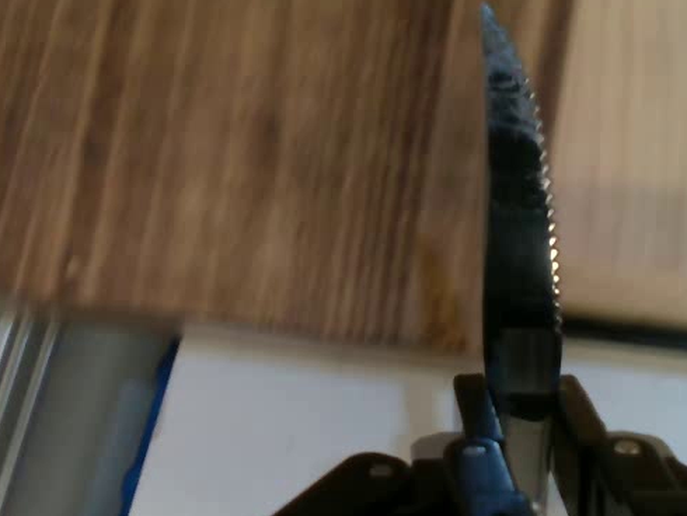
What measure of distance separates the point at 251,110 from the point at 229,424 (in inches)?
7.68

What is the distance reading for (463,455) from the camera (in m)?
0.133

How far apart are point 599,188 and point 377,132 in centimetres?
13.8

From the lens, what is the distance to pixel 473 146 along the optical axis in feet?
1.200

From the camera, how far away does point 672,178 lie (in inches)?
17.15

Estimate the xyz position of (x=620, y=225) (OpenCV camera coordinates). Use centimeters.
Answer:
(14.4, -1.7, 43.8)

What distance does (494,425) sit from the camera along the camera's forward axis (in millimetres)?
149

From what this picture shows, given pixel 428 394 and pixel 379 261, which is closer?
pixel 379 261

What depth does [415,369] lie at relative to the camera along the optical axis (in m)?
0.474

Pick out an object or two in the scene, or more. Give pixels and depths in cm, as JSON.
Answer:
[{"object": "serrated knife", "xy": [519, 222], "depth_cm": 16.1}]

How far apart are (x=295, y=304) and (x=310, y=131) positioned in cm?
8.0

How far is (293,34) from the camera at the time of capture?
40.2cm

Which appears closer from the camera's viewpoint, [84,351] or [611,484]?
[611,484]

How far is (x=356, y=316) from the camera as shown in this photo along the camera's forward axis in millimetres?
368

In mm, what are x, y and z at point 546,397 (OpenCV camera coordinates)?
(40, 28, 166)

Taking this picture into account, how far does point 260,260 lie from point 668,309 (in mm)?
177

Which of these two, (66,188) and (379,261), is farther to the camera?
(66,188)

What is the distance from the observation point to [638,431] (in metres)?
0.430
